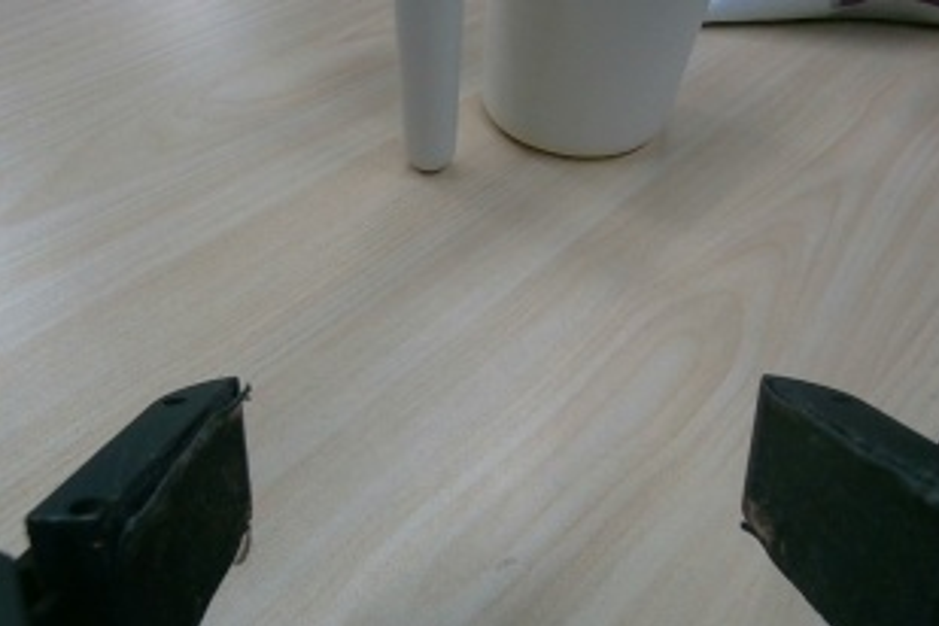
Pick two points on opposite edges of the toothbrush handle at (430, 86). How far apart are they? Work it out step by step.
Real span: about 1.7 cm
Edge pixels: (402, 86), (457, 86)
Apparent span = 457 - 402 = 55 px
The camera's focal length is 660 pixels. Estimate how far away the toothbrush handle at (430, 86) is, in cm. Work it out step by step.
Distance from the camera = focal length * real span / apparent span = 660 * 1.7 / 55 = 20.4 cm
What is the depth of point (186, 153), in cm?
23.0
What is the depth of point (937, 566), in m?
0.065
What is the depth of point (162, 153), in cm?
23.1
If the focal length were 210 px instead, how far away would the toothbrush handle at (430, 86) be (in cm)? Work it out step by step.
Distance from the camera = focal length * real span / apparent span = 210 * 1.7 / 55 = 6.5 cm
